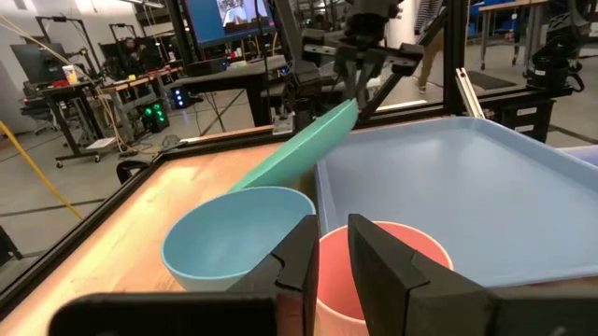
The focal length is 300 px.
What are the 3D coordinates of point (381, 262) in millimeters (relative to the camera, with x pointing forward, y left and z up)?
(71, -19, -22)

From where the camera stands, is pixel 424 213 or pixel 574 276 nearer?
pixel 574 276

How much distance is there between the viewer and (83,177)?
338.3cm

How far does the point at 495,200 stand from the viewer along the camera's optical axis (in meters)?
0.383

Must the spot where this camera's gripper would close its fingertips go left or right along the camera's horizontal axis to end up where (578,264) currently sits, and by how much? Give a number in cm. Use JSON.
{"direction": "right", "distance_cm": 24.3}

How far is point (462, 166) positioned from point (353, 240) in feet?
1.482

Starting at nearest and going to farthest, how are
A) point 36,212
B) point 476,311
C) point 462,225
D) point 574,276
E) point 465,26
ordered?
1. point 476,311
2. point 574,276
3. point 462,225
4. point 465,26
5. point 36,212

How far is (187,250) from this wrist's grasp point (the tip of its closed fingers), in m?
0.254

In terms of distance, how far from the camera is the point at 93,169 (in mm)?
3596

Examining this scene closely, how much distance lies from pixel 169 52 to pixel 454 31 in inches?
180.71

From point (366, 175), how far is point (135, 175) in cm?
49.6

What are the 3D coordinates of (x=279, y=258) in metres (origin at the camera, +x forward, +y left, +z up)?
(0.073, 0.005, -0.021)

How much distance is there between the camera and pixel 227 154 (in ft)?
2.400

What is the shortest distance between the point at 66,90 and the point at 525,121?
437.9 cm

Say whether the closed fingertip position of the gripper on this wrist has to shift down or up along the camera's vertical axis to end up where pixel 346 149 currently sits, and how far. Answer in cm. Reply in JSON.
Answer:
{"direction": "up", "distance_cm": 6.4}

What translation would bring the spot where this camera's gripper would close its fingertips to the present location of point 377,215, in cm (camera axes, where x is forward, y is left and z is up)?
(28.9, -9.0, -3.8)

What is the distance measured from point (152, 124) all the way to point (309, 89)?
13.702ft

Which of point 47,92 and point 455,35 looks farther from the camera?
point 47,92

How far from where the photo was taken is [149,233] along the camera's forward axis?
45.7 centimetres

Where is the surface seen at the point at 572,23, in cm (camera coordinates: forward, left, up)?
(67.2, -60.6, 33.2)

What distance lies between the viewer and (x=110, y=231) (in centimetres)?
48.3

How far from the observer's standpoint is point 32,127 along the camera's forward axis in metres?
4.889

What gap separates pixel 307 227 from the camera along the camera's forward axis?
9.3 centimetres

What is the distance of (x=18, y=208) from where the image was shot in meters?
2.948

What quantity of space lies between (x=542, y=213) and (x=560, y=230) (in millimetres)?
32

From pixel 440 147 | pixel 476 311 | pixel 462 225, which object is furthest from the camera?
pixel 440 147

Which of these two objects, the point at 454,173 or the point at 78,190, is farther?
the point at 78,190
